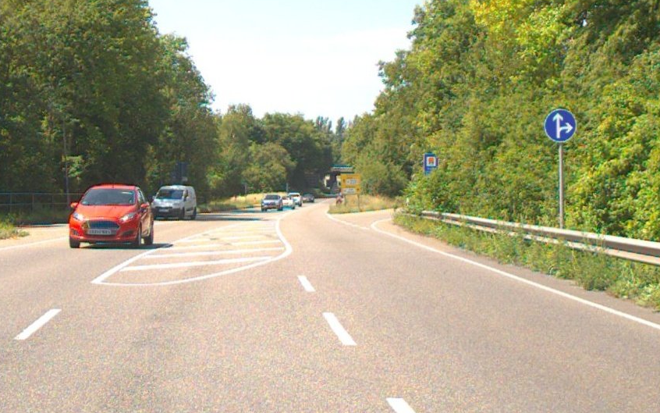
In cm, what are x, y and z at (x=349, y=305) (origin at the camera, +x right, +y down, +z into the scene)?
(24, 117, 1571)

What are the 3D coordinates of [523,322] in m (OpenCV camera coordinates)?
(2.12, 1.21, 14.14)

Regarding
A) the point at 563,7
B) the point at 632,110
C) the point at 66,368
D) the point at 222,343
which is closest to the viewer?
the point at 66,368

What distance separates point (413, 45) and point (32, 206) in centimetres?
2125

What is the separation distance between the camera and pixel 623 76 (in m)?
28.8

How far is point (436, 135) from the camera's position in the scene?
57711 mm

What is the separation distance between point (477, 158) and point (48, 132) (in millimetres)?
33618

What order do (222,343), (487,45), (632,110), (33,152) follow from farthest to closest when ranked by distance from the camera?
(33,152) > (487,45) > (632,110) > (222,343)

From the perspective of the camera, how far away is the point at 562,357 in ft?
37.0

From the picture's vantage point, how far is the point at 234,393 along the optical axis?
9.04 m

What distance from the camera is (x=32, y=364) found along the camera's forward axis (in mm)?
10292

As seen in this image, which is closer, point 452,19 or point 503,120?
point 503,120

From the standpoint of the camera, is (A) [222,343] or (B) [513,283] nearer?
(A) [222,343]

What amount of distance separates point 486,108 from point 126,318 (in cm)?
3018

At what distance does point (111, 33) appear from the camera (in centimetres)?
6667

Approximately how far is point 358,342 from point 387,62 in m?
53.5

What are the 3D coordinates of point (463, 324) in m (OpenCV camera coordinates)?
(1.44, 1.23, 13.96)

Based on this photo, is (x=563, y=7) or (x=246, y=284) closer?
(x=246, y=284)

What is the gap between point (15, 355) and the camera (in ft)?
34.8

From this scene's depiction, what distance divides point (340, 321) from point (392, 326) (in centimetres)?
63

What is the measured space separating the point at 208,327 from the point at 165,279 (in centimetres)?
644

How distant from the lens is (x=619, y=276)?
742 inches

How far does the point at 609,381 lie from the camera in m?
10.00
